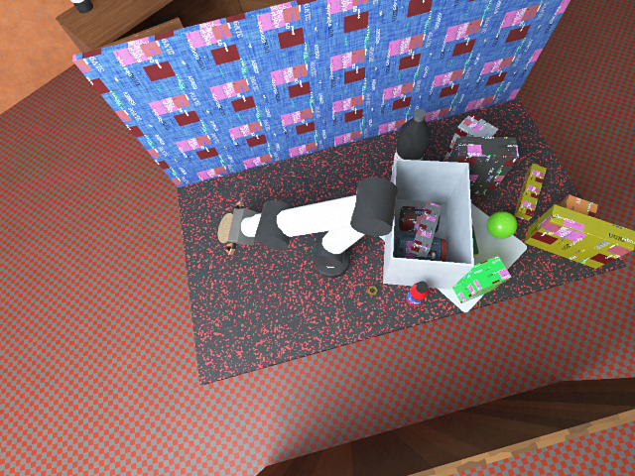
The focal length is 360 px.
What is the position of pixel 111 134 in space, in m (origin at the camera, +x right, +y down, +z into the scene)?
(-1.310, -0.660, 2.311)

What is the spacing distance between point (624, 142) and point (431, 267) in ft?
6.16

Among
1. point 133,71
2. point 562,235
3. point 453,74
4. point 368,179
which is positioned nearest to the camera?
point 368,179

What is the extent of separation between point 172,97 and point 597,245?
1.22 m

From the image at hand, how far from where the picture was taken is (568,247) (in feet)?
3.44

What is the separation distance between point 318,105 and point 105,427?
167.0 centimetres

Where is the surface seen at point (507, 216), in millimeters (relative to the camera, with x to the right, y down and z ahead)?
(566, -64, 1082)

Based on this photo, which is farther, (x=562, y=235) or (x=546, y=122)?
(x=546, y=122)

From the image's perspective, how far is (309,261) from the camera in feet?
3.79

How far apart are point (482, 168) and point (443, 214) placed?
7.42 inches

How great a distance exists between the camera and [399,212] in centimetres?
119.5

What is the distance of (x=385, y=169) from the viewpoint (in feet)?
4.16

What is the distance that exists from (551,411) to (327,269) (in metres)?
0.74

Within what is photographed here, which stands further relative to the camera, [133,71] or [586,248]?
[586,248]

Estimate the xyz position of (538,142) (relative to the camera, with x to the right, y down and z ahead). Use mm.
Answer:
(769, -334, 1265)

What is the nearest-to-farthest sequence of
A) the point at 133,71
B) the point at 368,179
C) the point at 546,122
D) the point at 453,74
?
the point at 368,179 → the point at 133,71 → the point at 453,74 → the point at 546,122

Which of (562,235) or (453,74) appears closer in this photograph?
(562,235)

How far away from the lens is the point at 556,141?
2.05m

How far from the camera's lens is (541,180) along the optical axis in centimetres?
116.5

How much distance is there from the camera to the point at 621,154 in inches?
78.08

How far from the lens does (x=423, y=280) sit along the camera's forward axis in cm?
103.4

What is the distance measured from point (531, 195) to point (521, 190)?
0.166 feet

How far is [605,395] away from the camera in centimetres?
102.3
